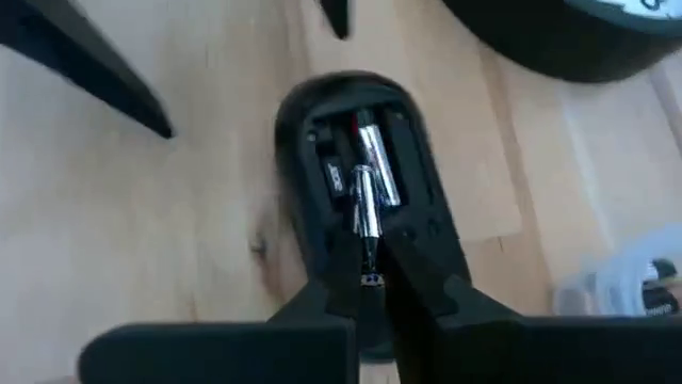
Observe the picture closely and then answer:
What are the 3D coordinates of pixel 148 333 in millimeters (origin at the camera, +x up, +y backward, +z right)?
(-14, -34, -19)

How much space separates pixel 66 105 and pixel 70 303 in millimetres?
78

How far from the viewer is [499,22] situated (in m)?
0.182

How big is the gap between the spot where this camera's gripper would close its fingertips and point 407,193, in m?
0.026

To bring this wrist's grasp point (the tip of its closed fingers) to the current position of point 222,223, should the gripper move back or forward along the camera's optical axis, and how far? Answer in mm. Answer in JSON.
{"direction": "forward", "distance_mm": 28}

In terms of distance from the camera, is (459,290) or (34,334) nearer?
(459,290)

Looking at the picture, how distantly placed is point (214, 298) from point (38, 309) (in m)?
0.058

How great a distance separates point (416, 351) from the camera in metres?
0.066

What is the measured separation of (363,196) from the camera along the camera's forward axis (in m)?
0.107

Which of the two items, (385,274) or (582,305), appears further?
(582,305)

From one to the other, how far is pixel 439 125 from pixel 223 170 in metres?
0.102

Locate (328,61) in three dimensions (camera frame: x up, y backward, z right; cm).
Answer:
(6.3, -16.4, -0.6)

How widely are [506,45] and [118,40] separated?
0.621 ft

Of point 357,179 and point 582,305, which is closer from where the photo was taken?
point 357,179

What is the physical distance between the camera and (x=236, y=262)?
0.444ft

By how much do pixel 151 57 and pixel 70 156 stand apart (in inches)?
2.09

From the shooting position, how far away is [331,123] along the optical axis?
4.94 inches

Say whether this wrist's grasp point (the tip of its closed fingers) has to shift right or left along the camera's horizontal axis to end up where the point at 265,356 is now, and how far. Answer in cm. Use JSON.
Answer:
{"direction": "left", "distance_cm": 1.8}

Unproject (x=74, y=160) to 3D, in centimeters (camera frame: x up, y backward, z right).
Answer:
(1.3, -13.2, -10.4)

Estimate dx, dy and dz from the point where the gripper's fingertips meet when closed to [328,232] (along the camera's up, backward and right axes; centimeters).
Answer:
(0.5, -0.7, -1.5)

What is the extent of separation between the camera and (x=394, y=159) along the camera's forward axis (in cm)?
12.5

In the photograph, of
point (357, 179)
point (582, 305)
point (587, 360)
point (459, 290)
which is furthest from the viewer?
point (582, 305)

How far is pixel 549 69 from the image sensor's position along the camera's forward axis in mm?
189

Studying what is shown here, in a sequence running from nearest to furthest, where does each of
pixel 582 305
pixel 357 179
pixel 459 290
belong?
pixel 459 290 → pixel 357 179 → pixel 582 305

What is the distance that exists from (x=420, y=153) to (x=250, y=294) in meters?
0.084

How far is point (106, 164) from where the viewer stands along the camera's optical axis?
135 mm

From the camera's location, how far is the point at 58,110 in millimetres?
136
